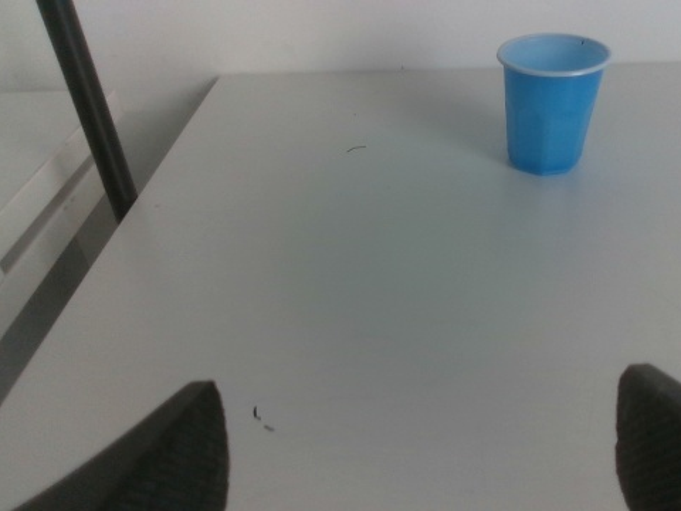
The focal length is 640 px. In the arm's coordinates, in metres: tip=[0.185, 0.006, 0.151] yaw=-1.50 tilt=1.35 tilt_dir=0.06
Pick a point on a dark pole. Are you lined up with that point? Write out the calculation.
Dark pole: at (87, 105)
Spot straight below the gripper: below the picture
Error right in the picture ≈ -0.203 m
Error up in the picture ≈ 0.317 m
Picture right, in the arm's axes = (cos(yaw), sin(yaw)) = (cos(-1.50), sin(-1.50)) = (0.071, -0.997)
Picture up, in the arm's axes = (-sin(yaw), cos(yaw)) = (0.997, 0.071)
Move = error right · picture right + error up · picture up = -0.203 · (0.071, -0.997) + 0.317 · (0.997, 0.071) = (0.302, 0.225) m
Target = tip + move = (0.185, 0.006) + (0.302, 0.225) = (0.487, 0.231) m
Distance to move = √(0.302² + 0.225²) = 0.377 m
Lined up (within 0.02 m)? 0.377 ≥ 0.02, so no
